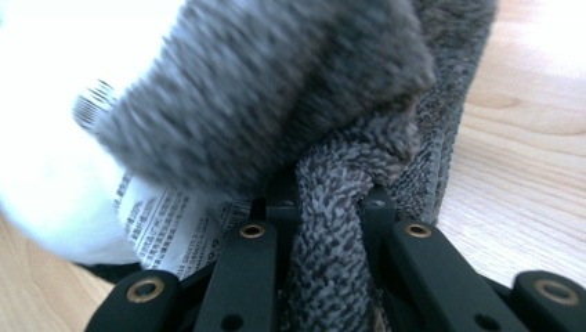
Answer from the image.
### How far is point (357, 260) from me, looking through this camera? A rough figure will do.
7cm

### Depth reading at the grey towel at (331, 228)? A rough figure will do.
7cm

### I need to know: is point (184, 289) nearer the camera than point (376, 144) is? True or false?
true

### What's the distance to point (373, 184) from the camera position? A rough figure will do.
8cm

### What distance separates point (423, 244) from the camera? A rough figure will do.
7cm

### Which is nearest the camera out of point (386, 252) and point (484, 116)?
point (386, 252)

